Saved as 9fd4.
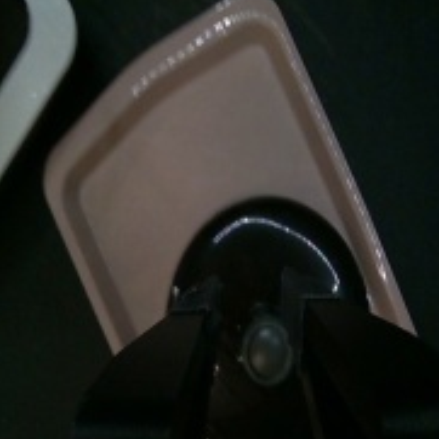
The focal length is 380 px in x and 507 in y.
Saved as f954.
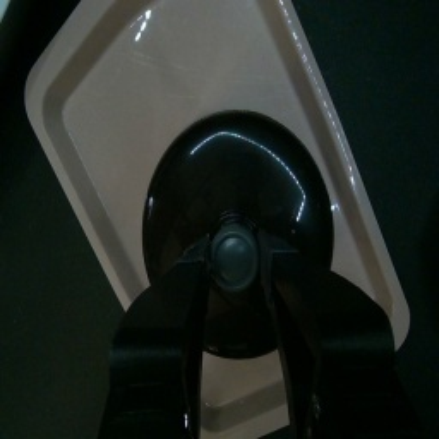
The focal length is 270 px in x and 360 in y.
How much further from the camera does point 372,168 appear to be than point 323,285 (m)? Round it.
0.05 m
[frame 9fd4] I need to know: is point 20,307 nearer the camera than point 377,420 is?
no
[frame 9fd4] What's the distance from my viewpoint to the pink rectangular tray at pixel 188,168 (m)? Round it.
0.21 m
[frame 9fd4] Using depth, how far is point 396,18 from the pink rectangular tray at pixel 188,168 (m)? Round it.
0.13 m
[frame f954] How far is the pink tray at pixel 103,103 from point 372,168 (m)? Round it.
0.15 m
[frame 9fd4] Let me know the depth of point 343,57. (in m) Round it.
0.20 m
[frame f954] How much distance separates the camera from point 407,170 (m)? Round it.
0.14 m
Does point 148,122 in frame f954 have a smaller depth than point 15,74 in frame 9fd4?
yes
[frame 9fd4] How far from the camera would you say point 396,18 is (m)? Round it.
0.20 m
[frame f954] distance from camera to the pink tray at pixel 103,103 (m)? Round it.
0.15 m
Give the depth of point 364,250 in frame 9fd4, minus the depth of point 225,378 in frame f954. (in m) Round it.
0.03 m
